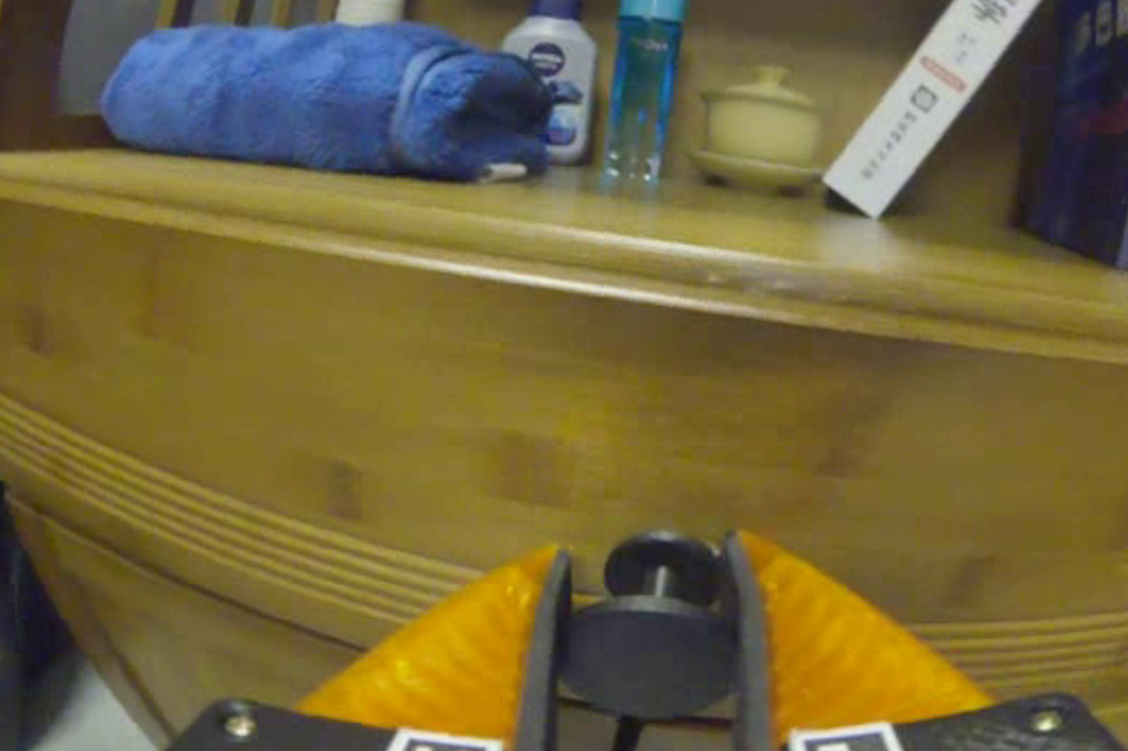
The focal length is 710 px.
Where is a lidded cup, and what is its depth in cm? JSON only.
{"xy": [763, 128], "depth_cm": 37.1}
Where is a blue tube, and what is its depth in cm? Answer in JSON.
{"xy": [644, 66], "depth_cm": 39.1}
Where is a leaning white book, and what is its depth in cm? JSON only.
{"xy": [968, 35], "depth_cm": 28.8}
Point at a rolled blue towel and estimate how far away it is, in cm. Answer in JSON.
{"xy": [325, 96], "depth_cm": 20.6}
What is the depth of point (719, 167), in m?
0.383
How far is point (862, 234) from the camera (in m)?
0.235
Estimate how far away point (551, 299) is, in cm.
14.8
